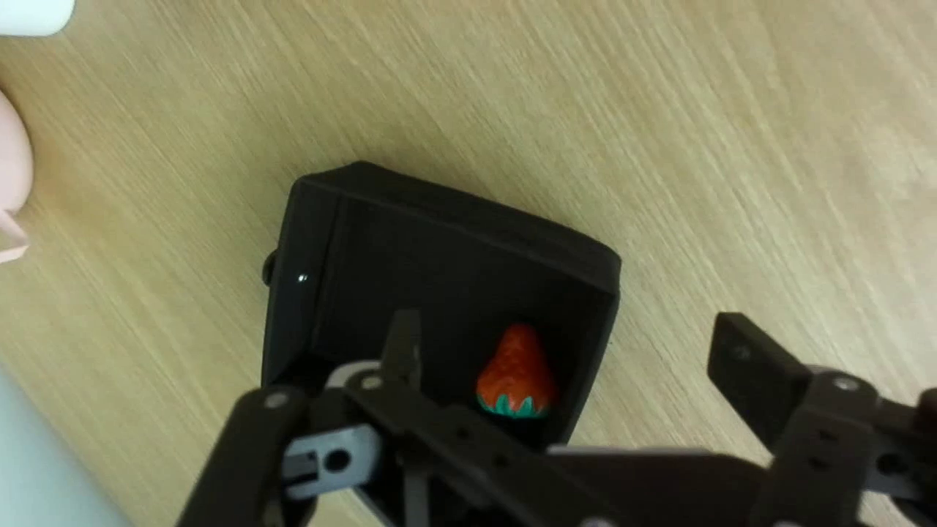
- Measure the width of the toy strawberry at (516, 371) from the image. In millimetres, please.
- Approx. 43 millimetres
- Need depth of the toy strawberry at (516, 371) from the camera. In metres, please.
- Approx. 0.302 metres
